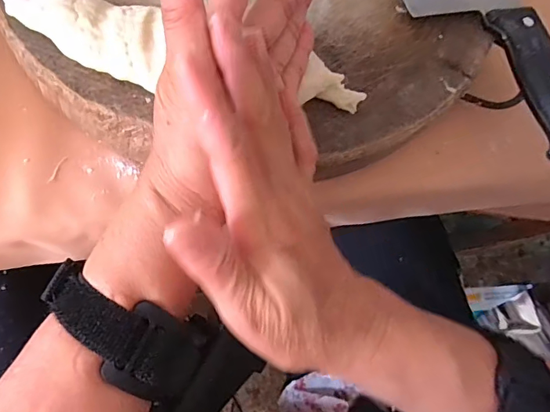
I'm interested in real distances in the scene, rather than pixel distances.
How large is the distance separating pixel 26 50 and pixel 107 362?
0.18 metres

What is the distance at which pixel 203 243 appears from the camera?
16.6 cm

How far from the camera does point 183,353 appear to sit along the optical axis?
22.3 cm

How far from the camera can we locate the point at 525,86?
11.85 inches

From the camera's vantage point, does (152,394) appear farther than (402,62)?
No

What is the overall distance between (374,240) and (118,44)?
27.5 cm

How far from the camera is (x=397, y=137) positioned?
0.28 metres

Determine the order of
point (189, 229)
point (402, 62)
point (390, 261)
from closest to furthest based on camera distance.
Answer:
1. point (189, 229)
2. point (402, 62)
3. point (390, 261)

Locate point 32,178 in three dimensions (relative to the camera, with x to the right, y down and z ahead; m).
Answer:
(-0.148, -0.016, 0.255)

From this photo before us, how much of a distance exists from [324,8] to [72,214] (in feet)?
0.69

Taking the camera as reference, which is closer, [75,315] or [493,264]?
[75,315]

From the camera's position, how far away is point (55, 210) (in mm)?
255

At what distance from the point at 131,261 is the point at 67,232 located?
89mm

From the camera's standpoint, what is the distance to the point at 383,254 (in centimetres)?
41.5

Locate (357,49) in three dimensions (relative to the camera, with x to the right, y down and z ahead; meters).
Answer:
(0.051, -0.101, 0.292)

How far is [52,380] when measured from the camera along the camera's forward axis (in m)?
0.18

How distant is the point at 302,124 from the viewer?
236 mm

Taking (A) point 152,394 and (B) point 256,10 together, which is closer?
(A) point 152,394

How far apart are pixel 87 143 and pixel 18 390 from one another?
14.7cm

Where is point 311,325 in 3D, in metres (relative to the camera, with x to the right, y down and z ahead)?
(0.013, 0.048, 0.196)

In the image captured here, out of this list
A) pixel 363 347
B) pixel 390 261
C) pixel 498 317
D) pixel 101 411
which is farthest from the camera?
pixel 498 317

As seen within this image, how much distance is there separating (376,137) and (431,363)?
0.404 ft

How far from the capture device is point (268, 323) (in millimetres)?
188
